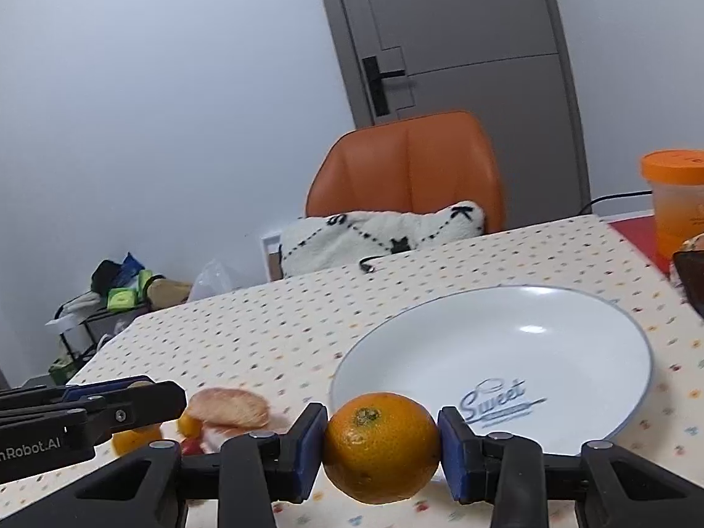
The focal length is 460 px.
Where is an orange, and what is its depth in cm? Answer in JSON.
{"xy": [381, 449], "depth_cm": 11.9}
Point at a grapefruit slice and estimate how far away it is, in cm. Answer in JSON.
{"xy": [228, 407], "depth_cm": 31.9}
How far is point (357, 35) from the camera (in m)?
1.542
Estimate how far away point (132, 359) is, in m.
0.526
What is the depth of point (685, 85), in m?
0.874
